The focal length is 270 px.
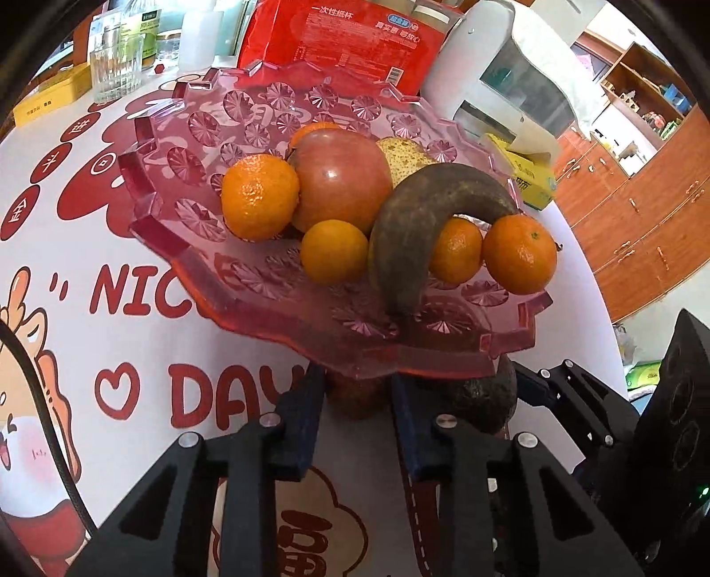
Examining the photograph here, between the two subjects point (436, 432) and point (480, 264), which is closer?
point (436, 432)

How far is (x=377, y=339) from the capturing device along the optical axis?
90 mm

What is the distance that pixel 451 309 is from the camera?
0.439 feet

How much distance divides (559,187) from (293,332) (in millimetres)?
2138

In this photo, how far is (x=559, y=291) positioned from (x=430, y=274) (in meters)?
0.27

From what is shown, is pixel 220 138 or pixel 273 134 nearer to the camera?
pixel 220 138

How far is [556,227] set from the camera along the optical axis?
396 mm

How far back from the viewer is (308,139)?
5.03 inches

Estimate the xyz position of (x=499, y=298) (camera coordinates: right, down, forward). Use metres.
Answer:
(0.084, -0.001, 0.140)

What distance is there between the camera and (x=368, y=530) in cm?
10.7

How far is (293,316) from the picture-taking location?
7.6 cm

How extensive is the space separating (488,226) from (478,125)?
11.33 inches

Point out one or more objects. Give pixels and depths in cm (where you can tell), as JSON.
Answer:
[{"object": "speckled pear", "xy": [406, 156], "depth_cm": 15.8}, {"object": "small reddish-brown round fruit", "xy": [355, 400], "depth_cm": 11.4}, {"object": "pink glass fruit plate", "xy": [178, 240]}, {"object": "blackened banana", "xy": [400, 240], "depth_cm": 11.4}, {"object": "red apple", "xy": [342, 178], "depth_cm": 12.6}, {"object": "drinking glass", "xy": [116, 67]}]

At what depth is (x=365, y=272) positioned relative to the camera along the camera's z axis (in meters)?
0.13

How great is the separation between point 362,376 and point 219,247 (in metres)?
0.07

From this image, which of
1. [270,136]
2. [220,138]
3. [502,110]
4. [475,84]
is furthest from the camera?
[502,110]

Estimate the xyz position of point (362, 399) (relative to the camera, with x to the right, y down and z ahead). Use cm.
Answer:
(0.4, 4.3, 11.4)

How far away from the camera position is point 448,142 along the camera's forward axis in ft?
0.72
